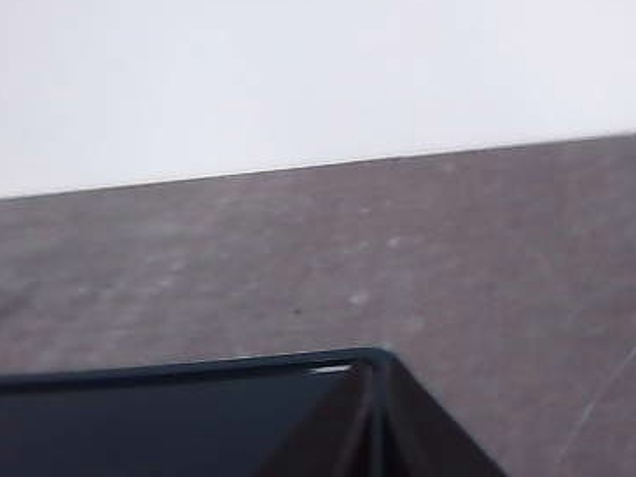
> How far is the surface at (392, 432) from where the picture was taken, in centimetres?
It's roughly 9.8 centimetres from the lens.
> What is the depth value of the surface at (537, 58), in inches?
Close to 27.0 inches.
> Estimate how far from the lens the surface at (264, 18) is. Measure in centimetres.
70.8 centimetres from the camera.
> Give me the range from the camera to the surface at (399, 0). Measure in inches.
I'd say 26.9 inches.
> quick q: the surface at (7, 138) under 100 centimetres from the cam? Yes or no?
yes
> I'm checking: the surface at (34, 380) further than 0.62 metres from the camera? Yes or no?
no
